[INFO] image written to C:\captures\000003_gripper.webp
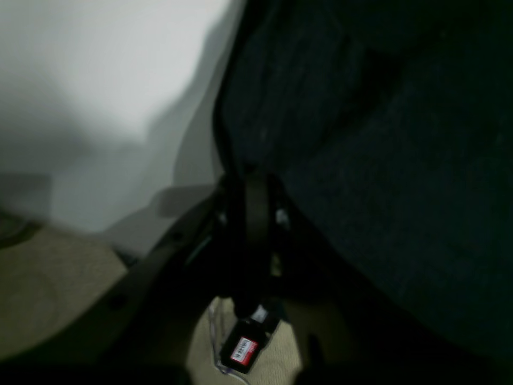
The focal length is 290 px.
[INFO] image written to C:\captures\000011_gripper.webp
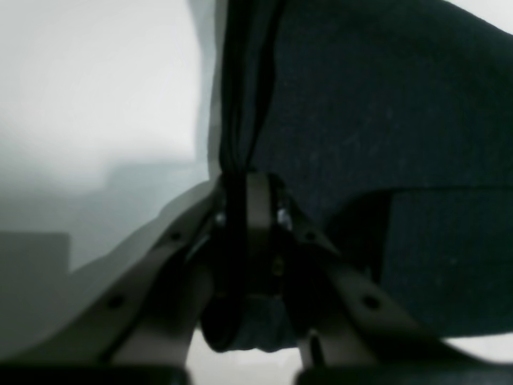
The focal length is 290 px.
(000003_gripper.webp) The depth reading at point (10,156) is 109 mm.
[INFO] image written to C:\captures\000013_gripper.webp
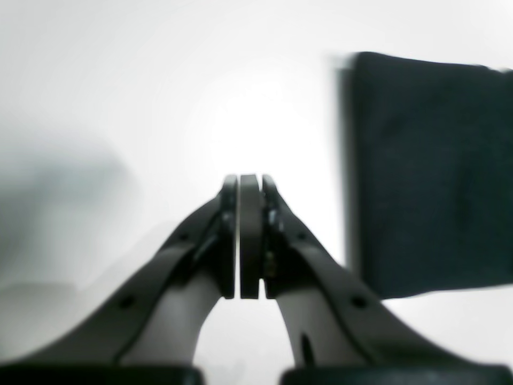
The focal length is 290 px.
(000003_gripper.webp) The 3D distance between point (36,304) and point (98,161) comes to 875 mm.
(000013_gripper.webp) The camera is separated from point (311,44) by 215 mm.
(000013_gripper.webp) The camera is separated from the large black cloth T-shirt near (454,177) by 244 mm.
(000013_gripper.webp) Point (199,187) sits 193 mm from the camera.
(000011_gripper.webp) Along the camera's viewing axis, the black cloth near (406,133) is 146 mm out.
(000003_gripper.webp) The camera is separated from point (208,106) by 121 mm.
